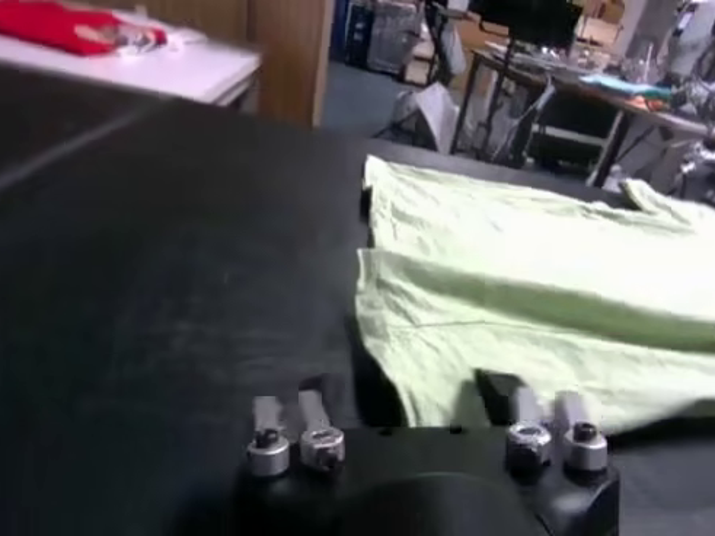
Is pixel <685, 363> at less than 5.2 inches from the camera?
no
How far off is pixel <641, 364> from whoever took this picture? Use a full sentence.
The scene depth at pixel <641, 364> is 10.5 inches.
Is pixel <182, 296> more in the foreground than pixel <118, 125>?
yes
